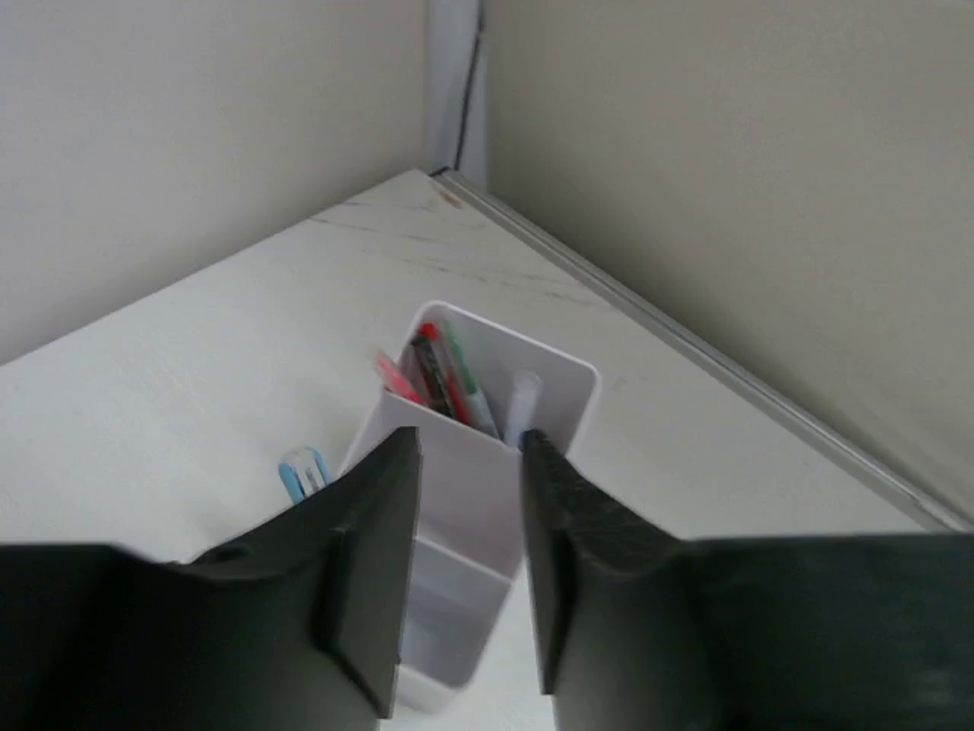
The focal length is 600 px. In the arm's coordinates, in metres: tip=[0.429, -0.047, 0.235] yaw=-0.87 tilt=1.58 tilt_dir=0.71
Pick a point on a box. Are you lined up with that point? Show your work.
Box: at (467, 549)
Going straight down, the gripper lands at: (401, 666)
Error right in the picture ≈ 0.022 m
Error up in the picture ≈ 0.034 m
Picture right, in the arm's axes = (cos(yaw), sin(yaw)) = (cos(-0.87), sin(-0.87)) = (0.645, -0.764)
Picture up, in the arm's axes = (-sin(yaw), cos(yaw)) = (0.764, 0.645)
Move = error right × picture right + error up × picture up = 0.022 × (0.645, -0.764) + 0.034 × (0.764, 0.645) = (0.040, 0.005) m
New position = tip + move = (0.429, -0.047) + (0.040, 0.005) = (0.469, -0.042) m
Length of the move = √(0.040² + 0.005²) = 0.040 m
Lined up (within 0.02 m)? 0.040 ≥ 0.02, so no
